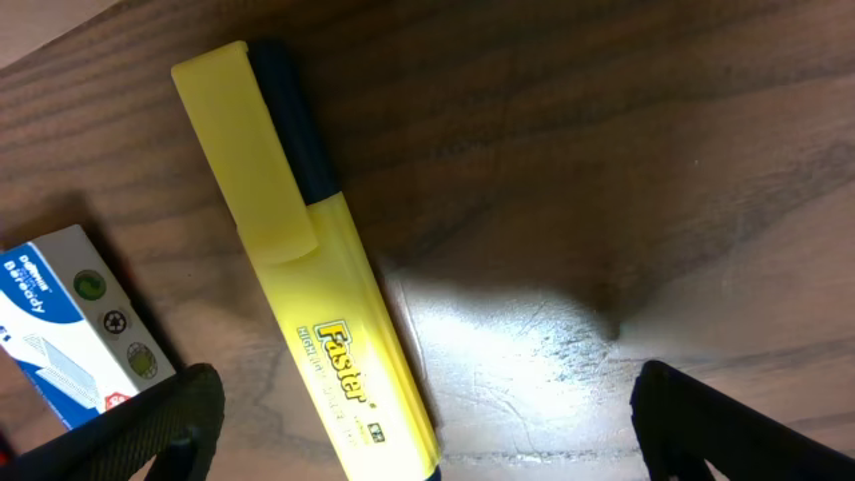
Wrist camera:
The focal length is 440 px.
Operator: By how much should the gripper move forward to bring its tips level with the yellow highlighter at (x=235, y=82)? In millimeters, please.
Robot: Roughly 15 millimeters ahead of the tips.
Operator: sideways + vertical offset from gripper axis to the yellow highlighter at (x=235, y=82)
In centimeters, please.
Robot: Move the gripper 3.6 centimeters to the left and 6.4 centimeters up.
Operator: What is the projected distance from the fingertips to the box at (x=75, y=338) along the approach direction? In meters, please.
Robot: About 0.011 meters, forward only.
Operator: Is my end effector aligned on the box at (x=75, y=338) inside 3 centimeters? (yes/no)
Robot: no
